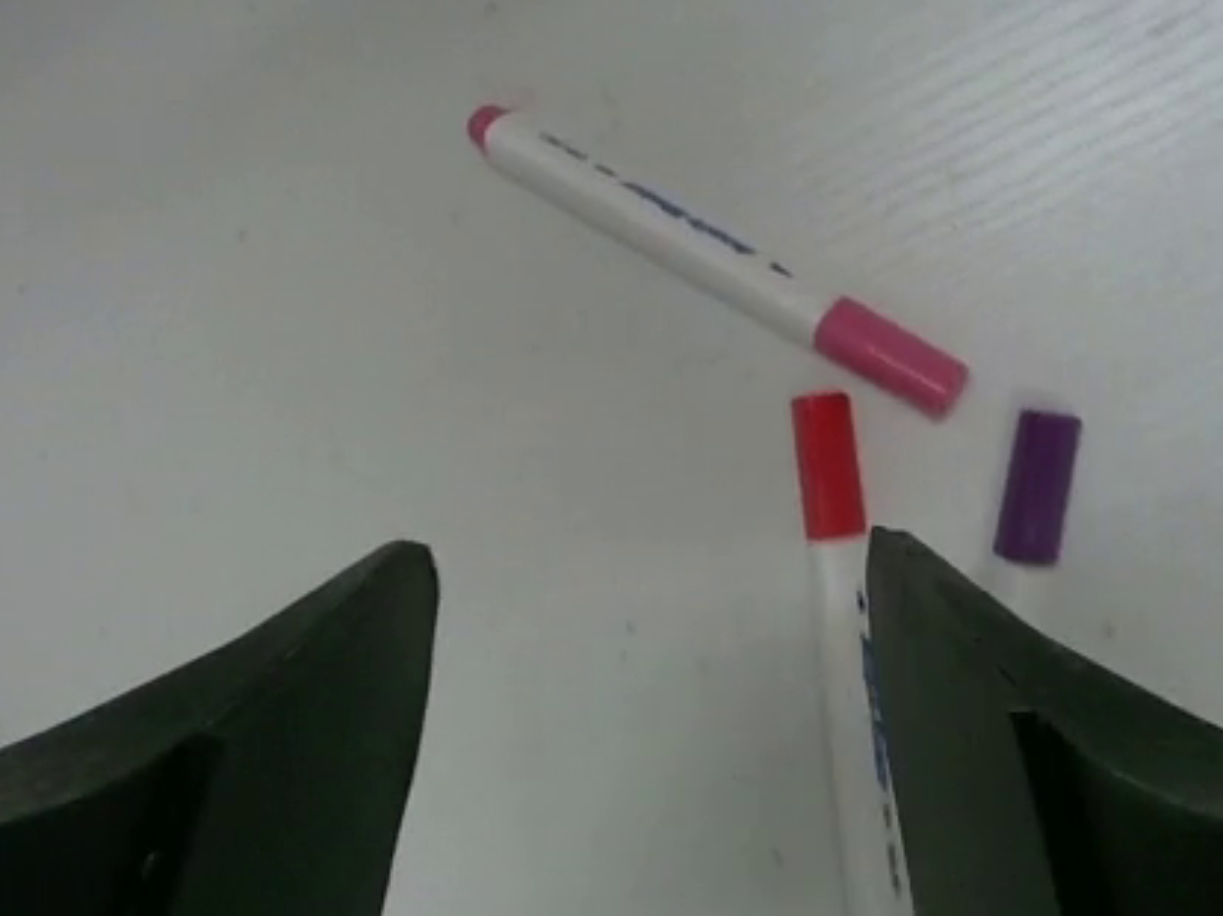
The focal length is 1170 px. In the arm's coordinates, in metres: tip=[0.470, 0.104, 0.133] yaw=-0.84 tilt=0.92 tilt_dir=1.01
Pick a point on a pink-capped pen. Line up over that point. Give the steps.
Pink-capped pen: pixel (716, 255)
Going straight down, the gripper lands at: (828, 503)
Offset right in the picture ≈ -0.023 m
Offset up in the picture ≈ 0.052 m
Picture right, in the arm's axes = (cos(yaw), sin(yaw)) = (cos(-0.84), sin(-0.84)) = (0.667, -0.745)
Picture up, in the arm's axes = (-sin(yaw), cos(yaw)) = (0.745, 0.667)
Move = offset right × picture right + offset up × picture up = -0.023 × (0.667, -0.745) + 0.052 × (0.745, 0.667) = (0.023, 0.052) m
New position = tip + move = (0.470, 0.104) + (0.023, 0.052) = (0.493, 0.156) m
Distance to move = √(0.023² + 0.052²) = 0.057 m
Already lined up (within 0.02 m)? 0.057 ≥ 0.02, so no
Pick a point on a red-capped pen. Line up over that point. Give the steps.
Red-capped pen: pixel (840, 672)
Going straight down, the gripper lands at: (828, 503)
Offset right in the picture ≈ 0.001 m
Offset up in the picture ≈ -0.036 m
Picture right, in the arm's axes = (cos(yaw), sin(yaw)) = (cos(-0.84), sin(-0.84)) = (0.667, -0.745)
Picture up, in the arm's axes = (-sin(yaw), cos(yaw)) = (0.745, 0.667)
Move = offset right × picture right + offset up × picture up = 0.001 × (0.667, -0.745) + (-0.036) × (0.745, 0.667) = (-0.026, -0.025) m
New position = tip + move = (0.470, 0.104) + (-0.026, -0.025) = (0.444, 0.079) m
Distance to move = √((-0.026)² + (-0.025)²) = 0.036 m
Already lined up (within 0.02 m)? 0.036 ≥ 0.02, so no
